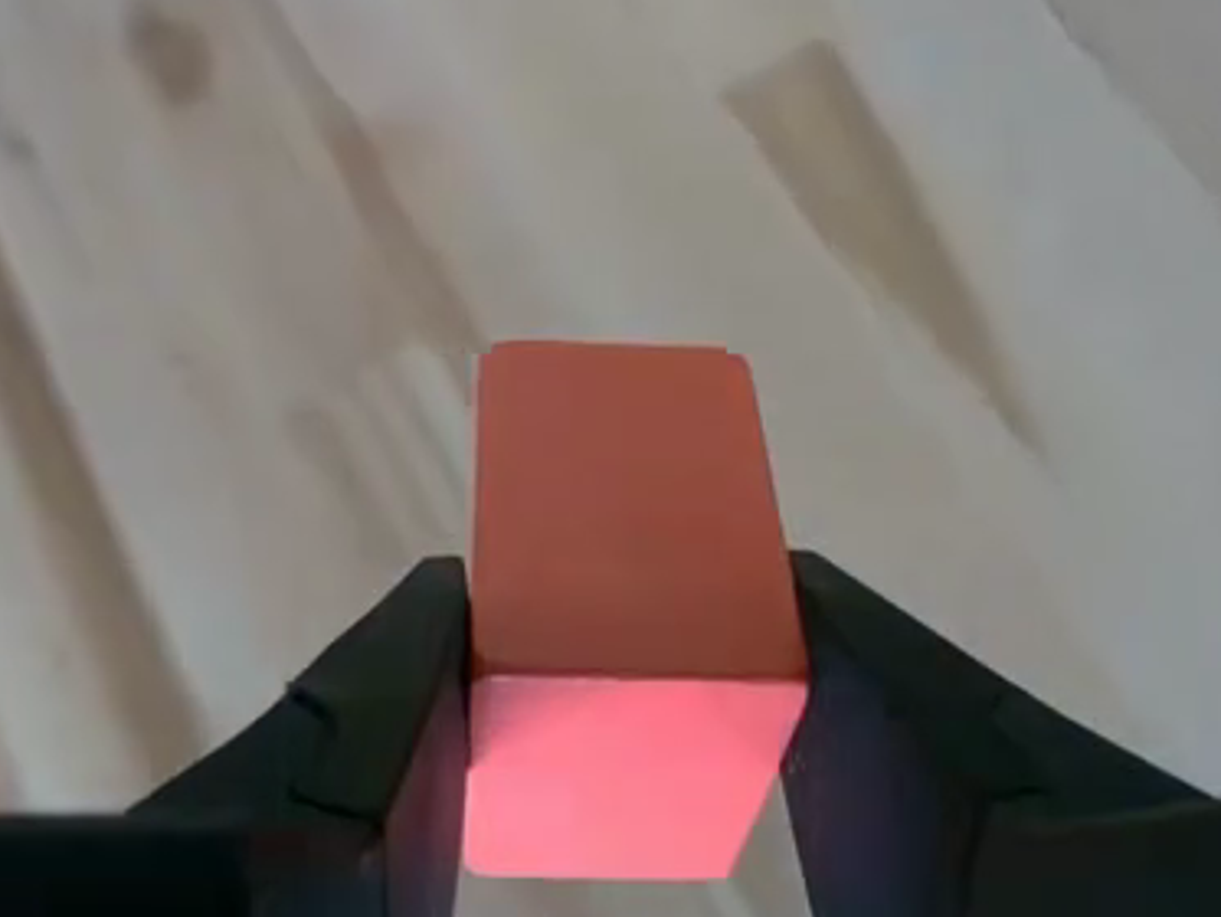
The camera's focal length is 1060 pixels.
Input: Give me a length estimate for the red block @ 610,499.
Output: 5.9 centimeters
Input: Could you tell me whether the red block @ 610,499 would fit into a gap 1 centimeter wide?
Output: No
